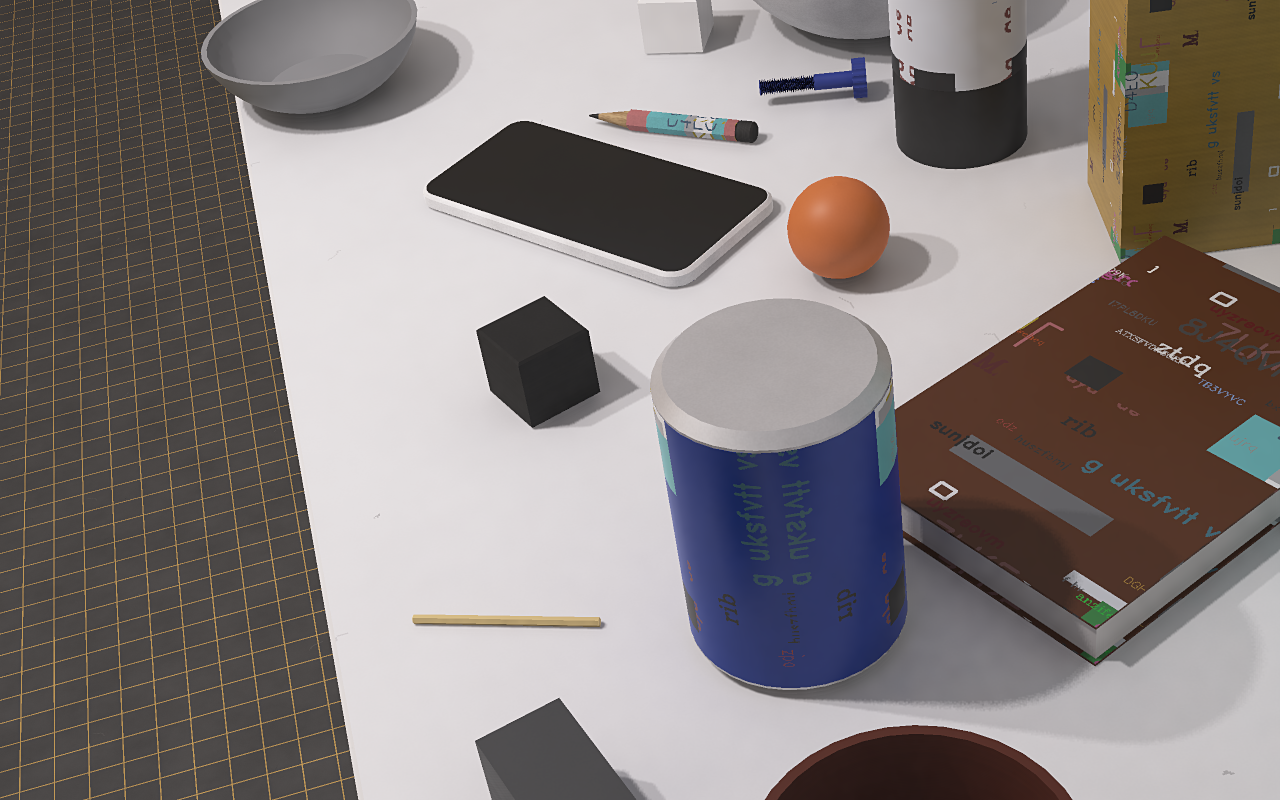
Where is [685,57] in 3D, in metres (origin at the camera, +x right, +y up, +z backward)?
(0.023, 0.177, -0.954)

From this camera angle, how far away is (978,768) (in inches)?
19.04

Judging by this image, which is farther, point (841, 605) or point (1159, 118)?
point (1159, 118)

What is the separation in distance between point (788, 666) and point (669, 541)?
0.091 metres

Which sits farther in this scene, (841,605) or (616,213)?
(616,213)

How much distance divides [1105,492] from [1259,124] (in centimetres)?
18.7

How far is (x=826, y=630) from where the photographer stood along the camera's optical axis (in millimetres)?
583

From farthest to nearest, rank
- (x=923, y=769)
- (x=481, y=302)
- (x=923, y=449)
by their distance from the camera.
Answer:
(x=481, y=302), (x=923, y=449), (x=923, y=769)

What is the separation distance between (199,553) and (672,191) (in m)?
1.223

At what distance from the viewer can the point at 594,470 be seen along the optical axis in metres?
0.705

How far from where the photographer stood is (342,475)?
0.724 m

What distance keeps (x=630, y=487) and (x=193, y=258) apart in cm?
181.1

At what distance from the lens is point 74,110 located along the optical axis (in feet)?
9.107

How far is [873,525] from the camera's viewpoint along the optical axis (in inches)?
22.41

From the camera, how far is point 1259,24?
69.6cm

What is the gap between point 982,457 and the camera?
654 millimetres

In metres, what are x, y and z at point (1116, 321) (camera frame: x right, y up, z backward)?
(0.182, 0.030, -0.704)
